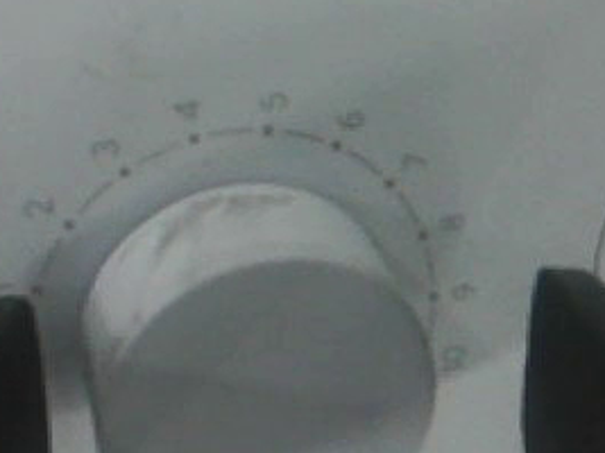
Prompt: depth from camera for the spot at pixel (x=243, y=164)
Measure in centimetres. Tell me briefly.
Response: Approximately 12.6 cm.

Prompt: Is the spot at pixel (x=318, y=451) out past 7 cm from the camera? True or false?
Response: True.

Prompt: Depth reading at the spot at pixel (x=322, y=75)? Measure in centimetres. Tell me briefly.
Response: It's about 12.4 cm away.

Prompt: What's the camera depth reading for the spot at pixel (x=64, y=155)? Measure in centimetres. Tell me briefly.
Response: It's about 12.1 cm away.

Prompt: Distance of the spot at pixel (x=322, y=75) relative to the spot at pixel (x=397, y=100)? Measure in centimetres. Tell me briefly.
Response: Straight line: 0.9 cm.

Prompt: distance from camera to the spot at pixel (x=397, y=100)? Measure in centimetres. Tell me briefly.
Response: Maybe 12.7 cm.

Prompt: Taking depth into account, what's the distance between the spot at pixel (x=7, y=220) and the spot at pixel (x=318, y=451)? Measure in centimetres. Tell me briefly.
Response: Around 4.1 cm.

